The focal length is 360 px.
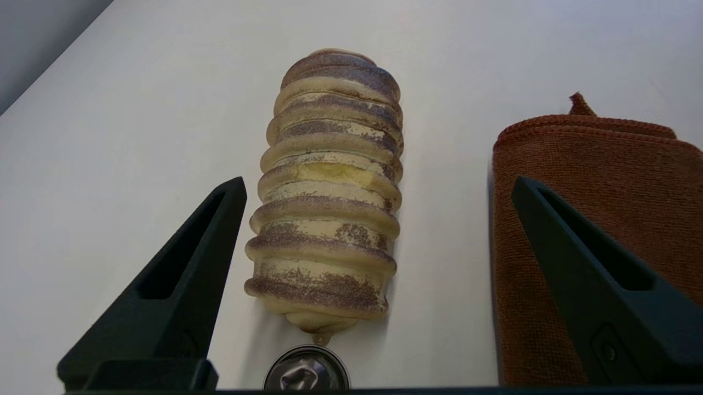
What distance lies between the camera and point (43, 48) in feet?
0.84

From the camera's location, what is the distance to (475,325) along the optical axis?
162 millimetres

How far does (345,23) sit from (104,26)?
0.20 m

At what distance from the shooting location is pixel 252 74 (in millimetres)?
255

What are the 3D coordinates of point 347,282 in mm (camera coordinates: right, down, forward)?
(-3, 31, 137)

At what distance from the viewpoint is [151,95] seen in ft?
0.82

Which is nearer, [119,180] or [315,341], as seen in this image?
[315,341]

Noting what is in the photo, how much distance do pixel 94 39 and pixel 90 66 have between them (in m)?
0.03

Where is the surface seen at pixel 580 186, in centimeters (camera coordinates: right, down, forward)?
(9.6, -0.7, 15.1)

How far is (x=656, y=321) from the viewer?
0.07 meters

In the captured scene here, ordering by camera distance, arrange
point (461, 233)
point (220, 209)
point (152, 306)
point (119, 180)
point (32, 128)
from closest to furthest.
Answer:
point (152, 306)
point (220, 209)
point (461, 233)
point (119, 180)
point (32, 128)

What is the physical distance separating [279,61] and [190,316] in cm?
22.5

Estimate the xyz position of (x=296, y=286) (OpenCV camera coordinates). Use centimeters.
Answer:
(-2.3, 3.2, 13.6)

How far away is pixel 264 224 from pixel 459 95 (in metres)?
0.16

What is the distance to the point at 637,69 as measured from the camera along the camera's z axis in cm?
24.1

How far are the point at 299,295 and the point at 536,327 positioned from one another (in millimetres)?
92

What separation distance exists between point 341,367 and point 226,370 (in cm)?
5.2

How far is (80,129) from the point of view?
0.771ft

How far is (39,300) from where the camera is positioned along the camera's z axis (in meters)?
0.18

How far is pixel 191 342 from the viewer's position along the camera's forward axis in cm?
7.7

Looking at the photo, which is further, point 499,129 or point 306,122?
point 499,129

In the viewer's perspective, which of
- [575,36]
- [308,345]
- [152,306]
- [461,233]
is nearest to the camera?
[152,306]
